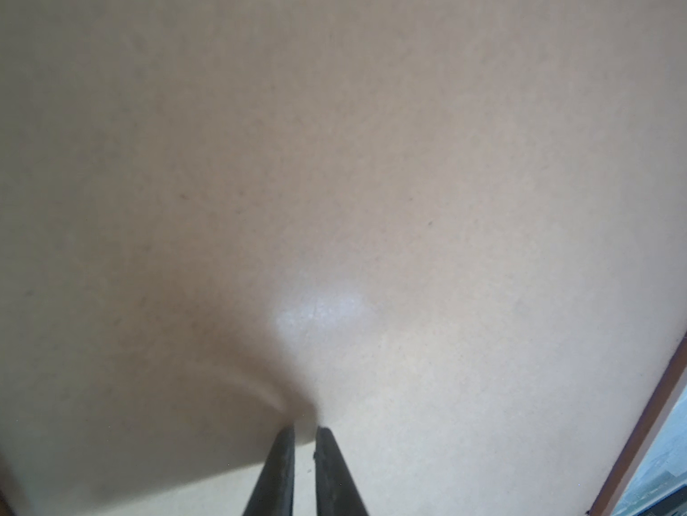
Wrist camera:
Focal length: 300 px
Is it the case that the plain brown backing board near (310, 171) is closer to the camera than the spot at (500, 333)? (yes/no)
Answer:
Yes
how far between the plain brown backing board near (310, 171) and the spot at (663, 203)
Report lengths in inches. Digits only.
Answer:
6.0
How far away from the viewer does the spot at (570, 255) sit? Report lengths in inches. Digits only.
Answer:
4.9
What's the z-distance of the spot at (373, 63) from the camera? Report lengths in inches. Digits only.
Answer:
2.7
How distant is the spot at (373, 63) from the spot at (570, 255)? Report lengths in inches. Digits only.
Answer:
4.1
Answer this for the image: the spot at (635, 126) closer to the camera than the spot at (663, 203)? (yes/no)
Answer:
Yes
